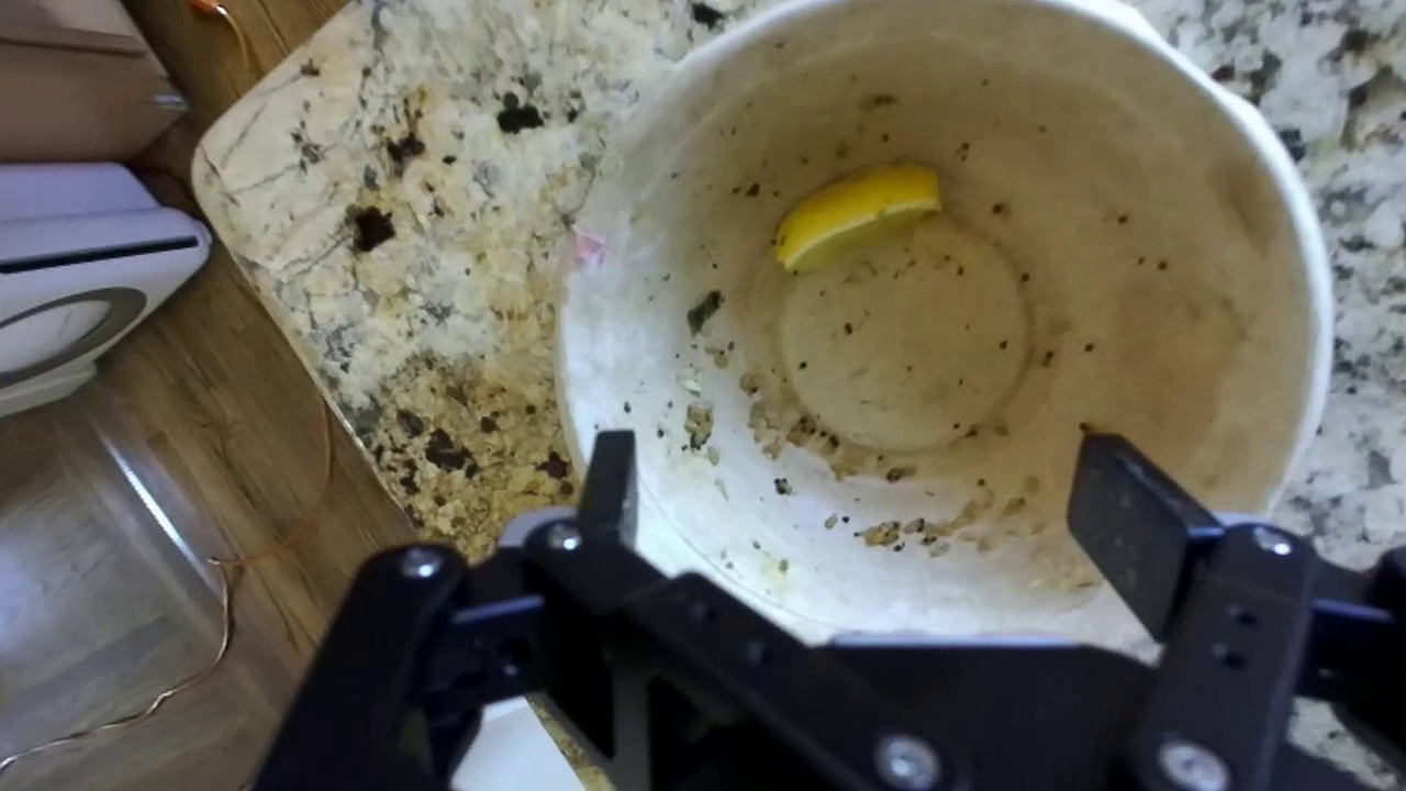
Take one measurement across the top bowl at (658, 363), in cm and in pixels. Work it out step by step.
Physical span ≈ 18.9 cm
Edges: (560, 311), (1330, 328)
Span in pixels = √((1330 − 560)² + (328 − 311)²) = 770 px
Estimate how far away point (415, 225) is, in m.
0.316
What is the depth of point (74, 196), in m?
1.259
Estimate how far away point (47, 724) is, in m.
2.059
